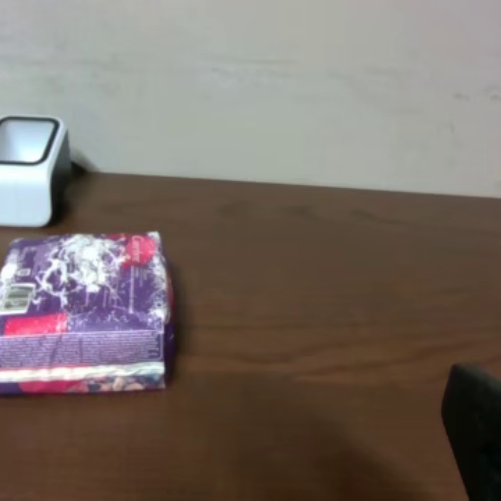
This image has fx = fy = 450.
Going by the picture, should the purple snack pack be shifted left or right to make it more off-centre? left
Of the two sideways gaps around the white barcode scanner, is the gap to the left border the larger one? no
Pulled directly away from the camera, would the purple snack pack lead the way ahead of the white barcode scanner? no
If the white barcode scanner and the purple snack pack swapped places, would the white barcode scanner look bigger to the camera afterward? yes
